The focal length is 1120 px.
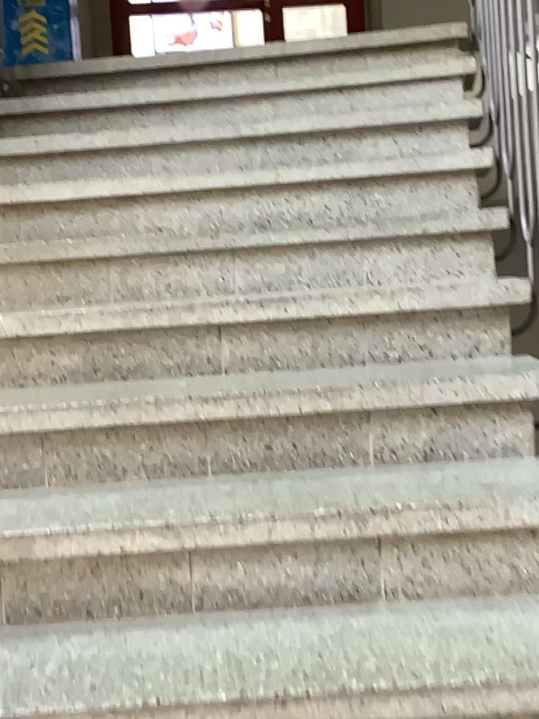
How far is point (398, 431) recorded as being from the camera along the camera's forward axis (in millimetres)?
2106

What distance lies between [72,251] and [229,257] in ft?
1.32

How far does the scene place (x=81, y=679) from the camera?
1.60 metres

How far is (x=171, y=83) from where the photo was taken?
3.63 meters

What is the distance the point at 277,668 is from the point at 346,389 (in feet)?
2.45

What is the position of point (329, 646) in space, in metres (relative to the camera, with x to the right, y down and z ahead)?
(0.09, 0.41, 1.61)

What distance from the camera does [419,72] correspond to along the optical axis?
3442 mm

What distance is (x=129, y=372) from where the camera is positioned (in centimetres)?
230

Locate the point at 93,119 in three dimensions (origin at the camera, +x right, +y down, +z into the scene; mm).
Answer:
(-555, -752, 3512)

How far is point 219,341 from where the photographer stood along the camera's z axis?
7.88 feet

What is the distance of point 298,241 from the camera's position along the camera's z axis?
268 centimetres

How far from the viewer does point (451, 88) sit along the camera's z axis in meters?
3.35

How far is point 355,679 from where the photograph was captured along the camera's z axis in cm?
155

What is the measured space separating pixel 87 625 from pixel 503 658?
2.16 ft

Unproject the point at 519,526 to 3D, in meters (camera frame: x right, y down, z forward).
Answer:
(0.39, 0.26, 1.74)

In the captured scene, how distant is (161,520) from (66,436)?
38 cm
